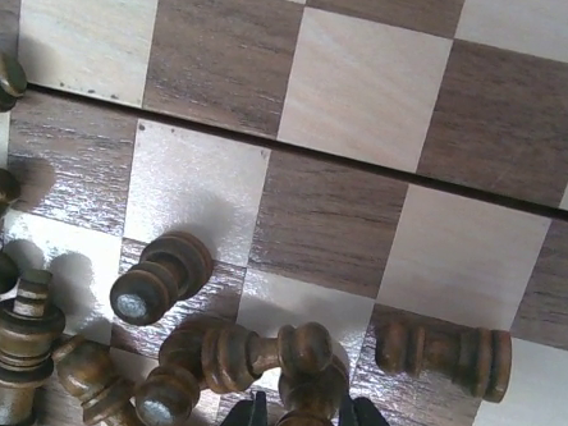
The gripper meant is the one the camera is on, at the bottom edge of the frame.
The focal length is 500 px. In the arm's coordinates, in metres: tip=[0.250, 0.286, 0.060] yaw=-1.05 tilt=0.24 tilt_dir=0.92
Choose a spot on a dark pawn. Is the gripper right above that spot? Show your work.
Dark pawn: at (173, 270)
Where the gripper would land: (303, 423)
Gap right in the picture ≈ -0.028 m
Gap up in the picture ≈ 0.026 m
Picture right, in the arm's axes = (cos(yaw), sin(yaw)) = (cos(-1.05), sin(-1.05)) = (0.498, -0.867)
Picture up, in the arm's axes = (-sin(yaw), cos(yaw)) = (0.867, 0.498)
Move = gap right · picture right + gap up · picture up = -0.028 · (0.498, -0.867) + 0.026 · (0.867, 0.498) = (0.009, 0.037) m
Goal = tip + move = (0.250, 0.286) + (0.009, 0.037) = (0.259, 0.323) m
Length of the move = √(0.009² + 0.037²) = 0.038 m
Lined up (within 0.02 m)? 0.038 ≥ 0.02, so no
